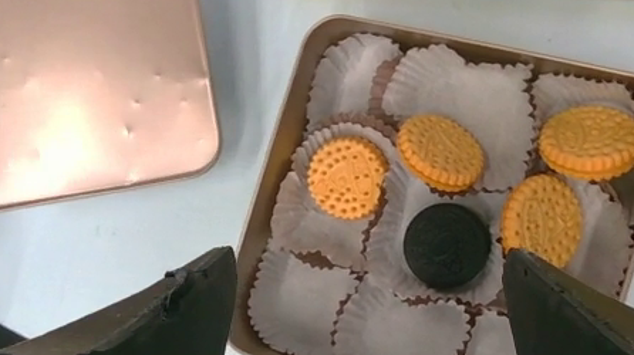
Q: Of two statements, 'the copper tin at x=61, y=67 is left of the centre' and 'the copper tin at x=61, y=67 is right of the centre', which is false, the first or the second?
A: the second
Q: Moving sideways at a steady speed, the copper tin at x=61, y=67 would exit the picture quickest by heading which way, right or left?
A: left
